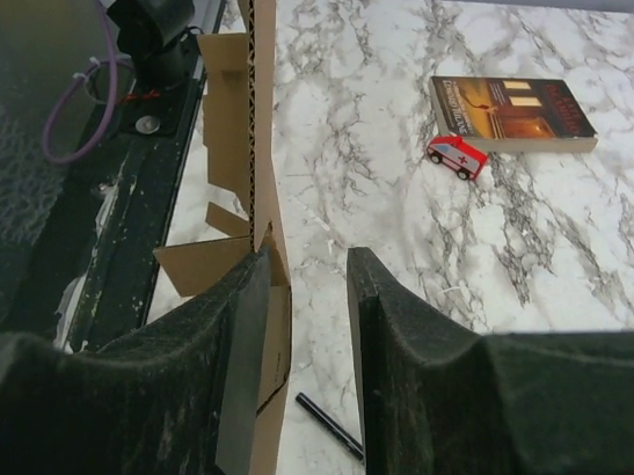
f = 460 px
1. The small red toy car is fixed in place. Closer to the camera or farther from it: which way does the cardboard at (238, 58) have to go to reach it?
Farther.
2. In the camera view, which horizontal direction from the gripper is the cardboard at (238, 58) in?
Left.
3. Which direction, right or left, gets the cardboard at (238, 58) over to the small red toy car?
Right.
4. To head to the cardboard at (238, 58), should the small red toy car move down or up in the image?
Up.
